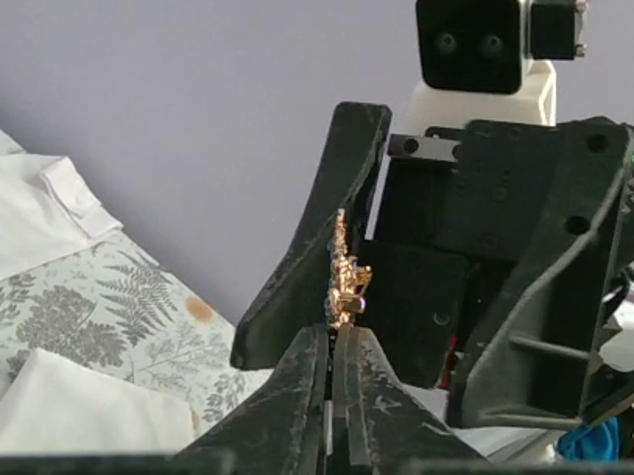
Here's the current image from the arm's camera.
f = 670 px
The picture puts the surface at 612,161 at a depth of 8.3 inches.
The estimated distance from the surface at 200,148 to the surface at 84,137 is 5.7 inches.
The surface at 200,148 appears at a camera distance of 32.1 inches.
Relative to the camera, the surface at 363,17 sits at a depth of 28.8 inches.
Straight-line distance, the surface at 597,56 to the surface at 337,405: 27.9 inches.
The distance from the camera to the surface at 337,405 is 3.8 inches.
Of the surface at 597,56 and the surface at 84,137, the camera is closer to the surface at 597,56.
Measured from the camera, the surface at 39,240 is 28.5 inches away.
